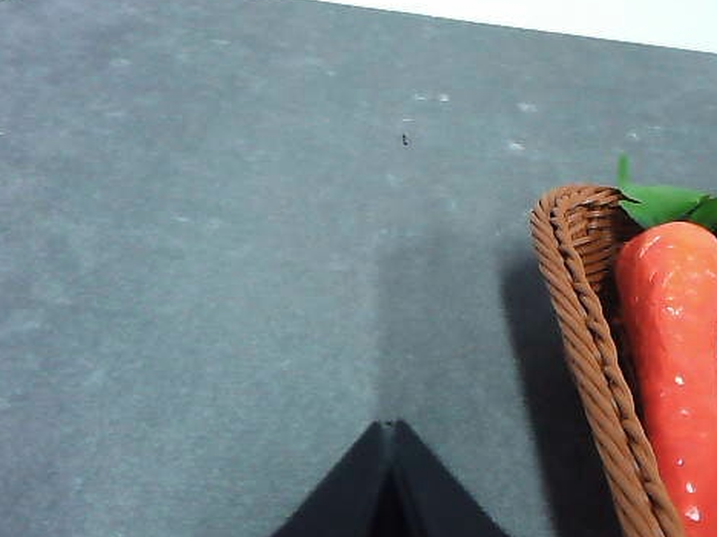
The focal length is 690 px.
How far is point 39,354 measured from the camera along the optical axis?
11.37 inches

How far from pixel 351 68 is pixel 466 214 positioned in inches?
8.83

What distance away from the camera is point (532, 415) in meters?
0.284

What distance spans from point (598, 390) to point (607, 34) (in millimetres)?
600

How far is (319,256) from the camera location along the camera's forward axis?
36.0 cm

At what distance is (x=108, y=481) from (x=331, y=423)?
0.081m

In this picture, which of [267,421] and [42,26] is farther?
[42,26]

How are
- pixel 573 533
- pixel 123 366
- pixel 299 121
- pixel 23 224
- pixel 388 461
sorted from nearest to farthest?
pixel 388 461, pixel 573 533, pixel 123 366, pixel 23 224, pixel 299 121

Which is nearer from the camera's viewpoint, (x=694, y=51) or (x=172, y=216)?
(x=172, y=216)

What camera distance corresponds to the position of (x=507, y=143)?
19.20 inches

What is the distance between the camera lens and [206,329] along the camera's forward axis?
0.308m

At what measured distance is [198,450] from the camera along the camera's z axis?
10.14 inches

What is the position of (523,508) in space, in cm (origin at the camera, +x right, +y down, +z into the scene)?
(5.9, 8.7, 24.8)

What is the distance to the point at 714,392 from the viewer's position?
238 millimetres

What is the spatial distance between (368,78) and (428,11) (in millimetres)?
192

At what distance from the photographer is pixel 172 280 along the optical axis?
1.091ft

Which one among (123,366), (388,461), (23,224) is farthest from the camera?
(23,224)

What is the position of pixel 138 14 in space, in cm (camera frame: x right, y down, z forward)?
(-19.0, -22.1, 62.1)

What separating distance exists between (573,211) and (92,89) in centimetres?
34.6

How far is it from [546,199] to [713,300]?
0.079 meters

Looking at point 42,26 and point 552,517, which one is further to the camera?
point 42,26

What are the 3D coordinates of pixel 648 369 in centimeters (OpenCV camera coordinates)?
(10.5, 3.7, 24.7)

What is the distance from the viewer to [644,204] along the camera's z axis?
0.964 feet
